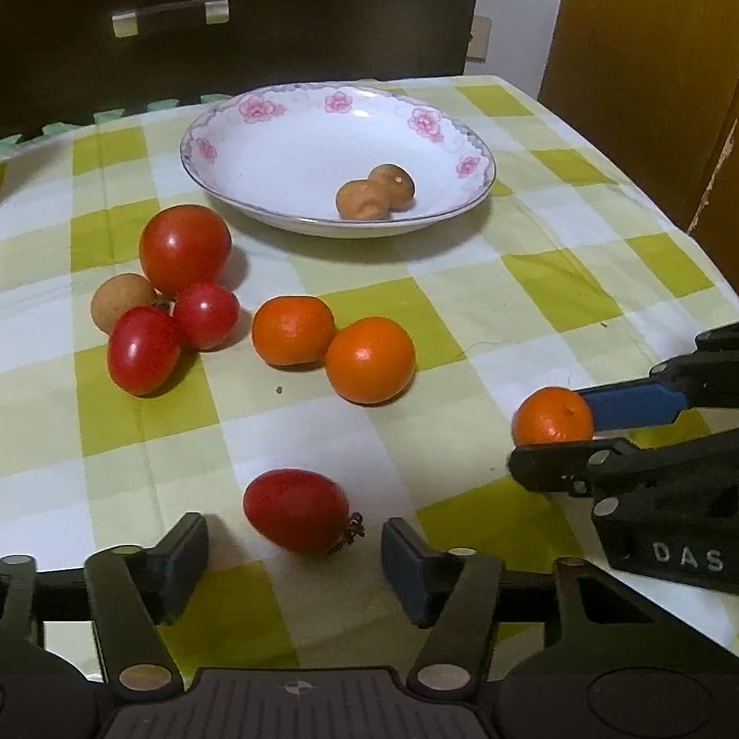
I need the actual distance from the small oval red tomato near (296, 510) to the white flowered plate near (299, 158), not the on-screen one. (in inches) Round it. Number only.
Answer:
10
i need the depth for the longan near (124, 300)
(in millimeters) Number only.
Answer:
203
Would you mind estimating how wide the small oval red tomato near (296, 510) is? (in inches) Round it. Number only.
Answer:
1
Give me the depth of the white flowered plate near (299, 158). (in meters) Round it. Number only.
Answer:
0.30
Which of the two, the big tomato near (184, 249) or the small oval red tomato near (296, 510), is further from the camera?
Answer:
big tomato
